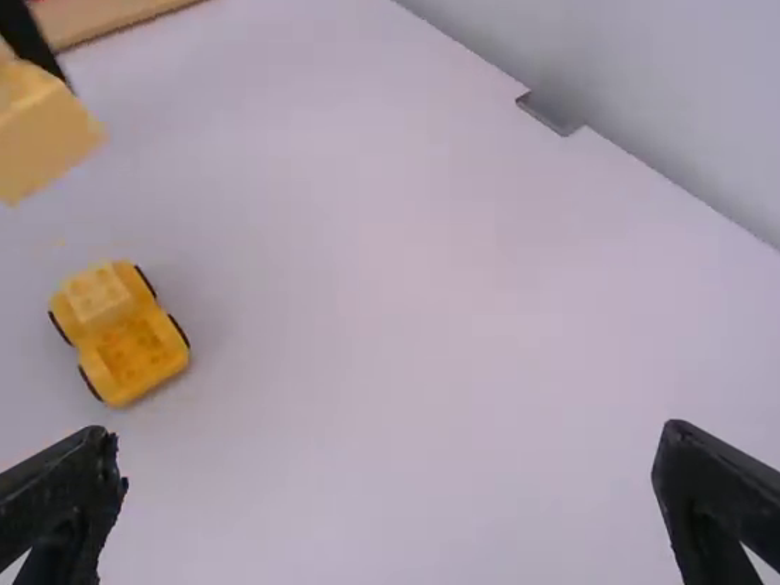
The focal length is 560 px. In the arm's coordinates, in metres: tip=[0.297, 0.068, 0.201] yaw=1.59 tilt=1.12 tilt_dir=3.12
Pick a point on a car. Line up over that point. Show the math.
Car: at (122, 334)
Going straight down, the gripper lands: below the picture
Error right in the picture ≈ -0.151 m
Error up in the picture ≈ 0.140 m
Picture right, in the arm's axes = (cos(yaw), sin(yaw)) = (cos(1.59), sin(1.59)) = (-0.019, 1.000)
Picture up, in the arm's axes = (-sin(yaw), cos(yaw)) = (-1.000, -0.019)
Move = error right · picture right + error up · picture up = -0.151 · (-0.019, 1.000) + 0.140 · (-1.000, -0.019) = (-0.137, -0.154) m
Target = tip + move = (0.297, 0.068) + (-0.137, -0.154) = (0.160, -0.086) m
Distance to move = √((-0.137)² + (-0.154)²) = 0.206 m
Lined up before the move (within 0.02 m)? 0.206 ≥ 0.02, so no
